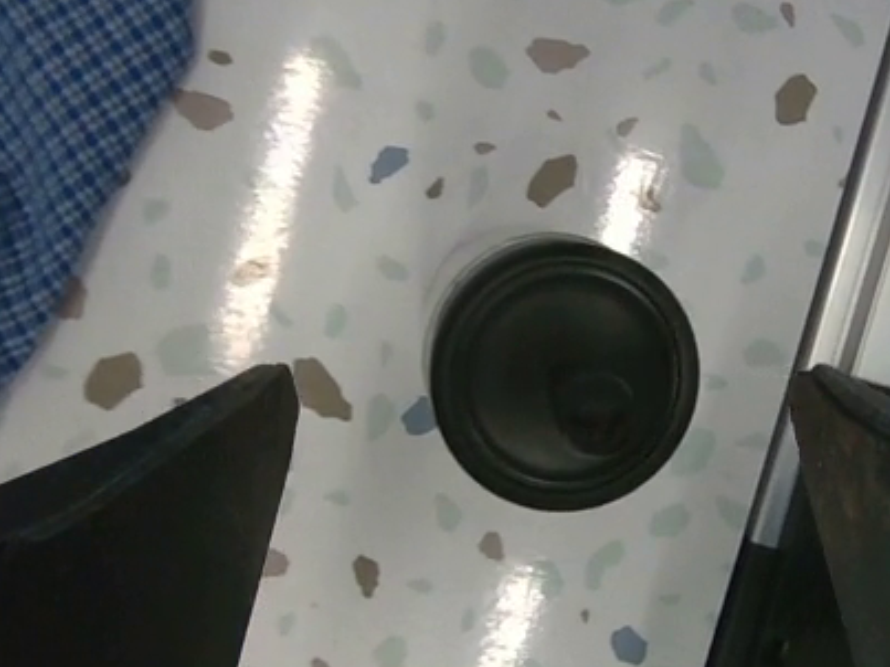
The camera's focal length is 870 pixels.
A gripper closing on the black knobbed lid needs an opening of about 6.0 cm.
